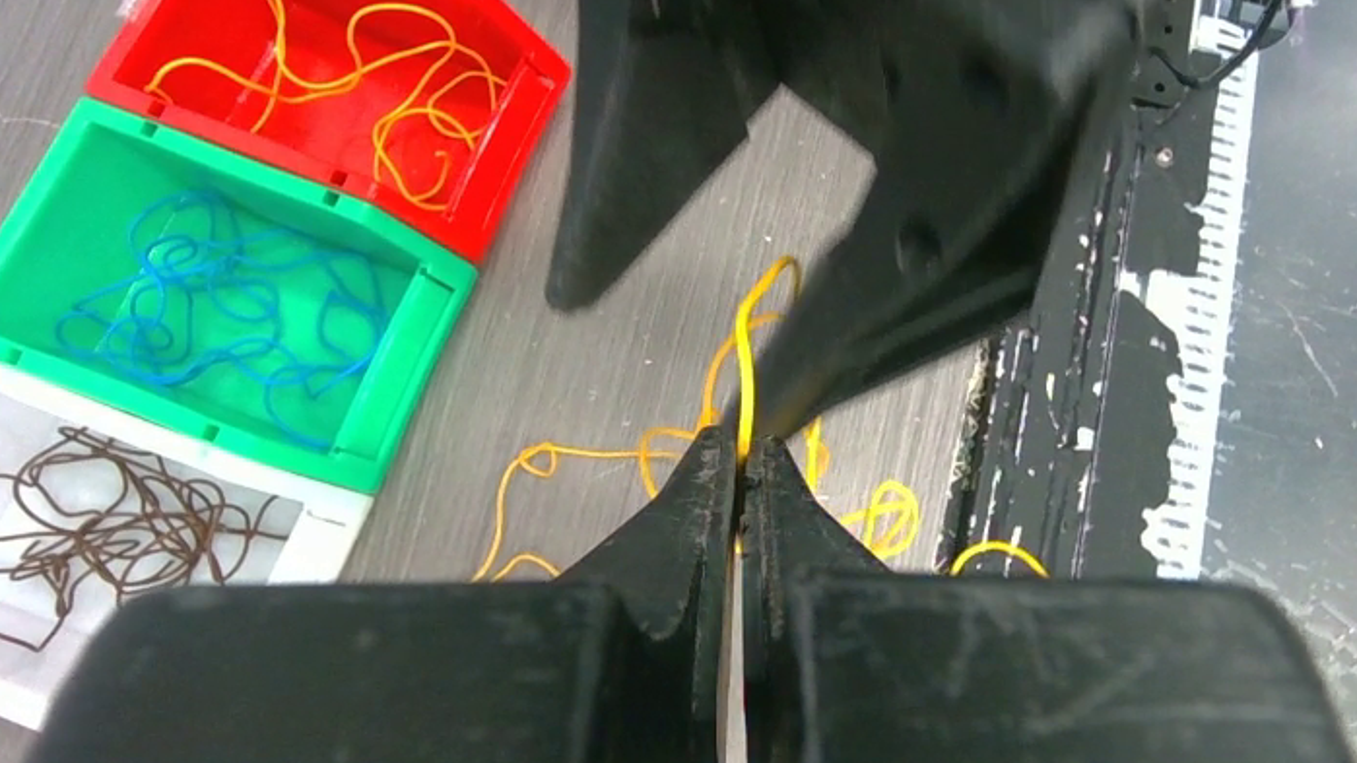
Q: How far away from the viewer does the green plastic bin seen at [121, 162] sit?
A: 39.4 cm
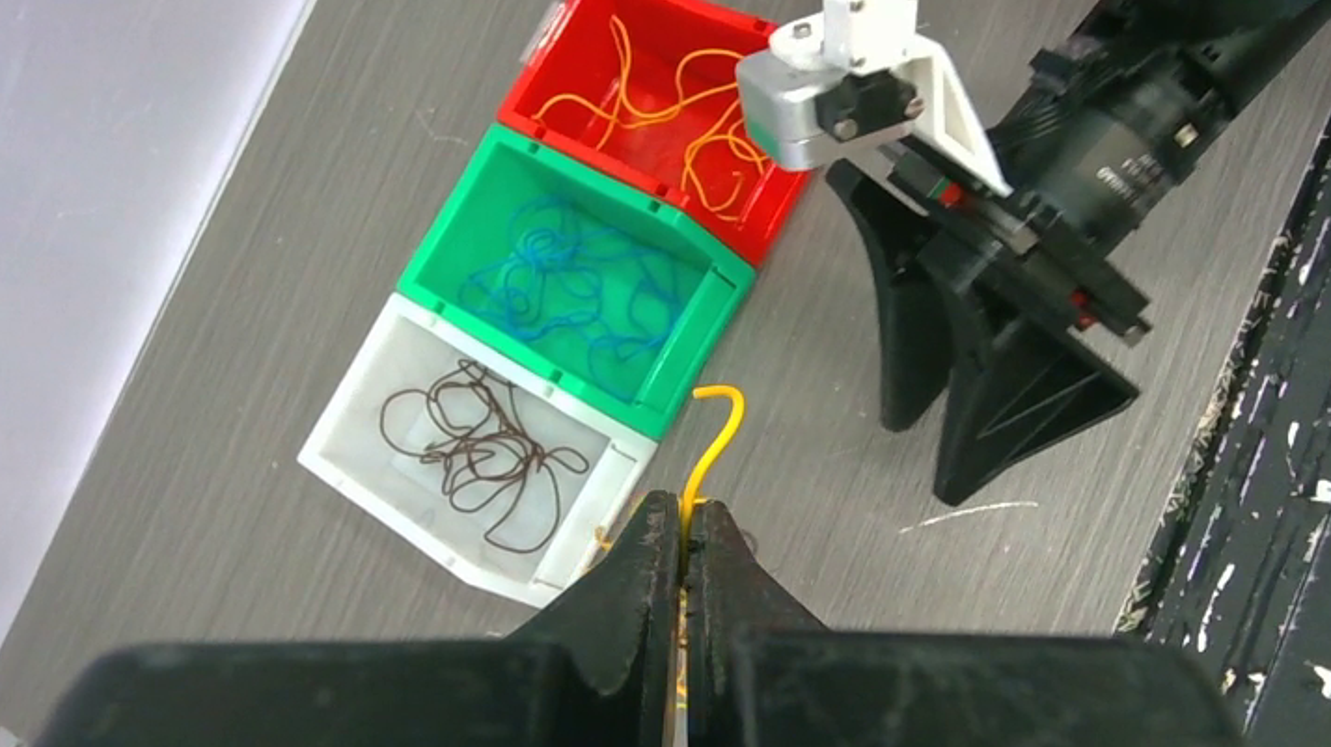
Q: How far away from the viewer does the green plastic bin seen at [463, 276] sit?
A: 52.5 cm
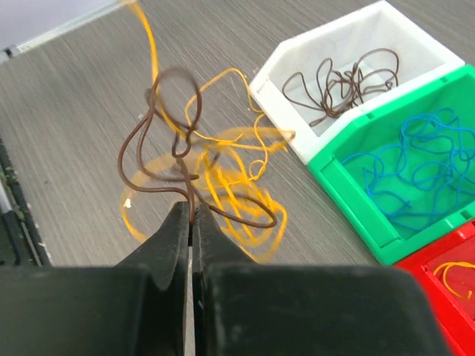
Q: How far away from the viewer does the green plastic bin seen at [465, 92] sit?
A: 34.3 cm
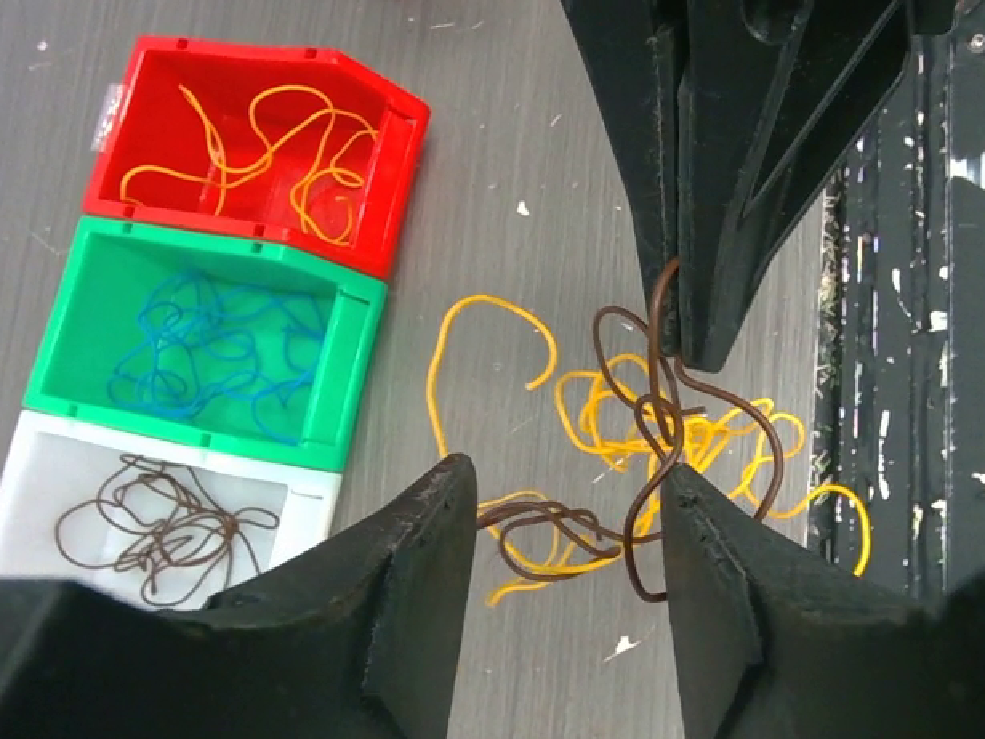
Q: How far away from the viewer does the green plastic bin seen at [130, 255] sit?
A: 44.0 cm
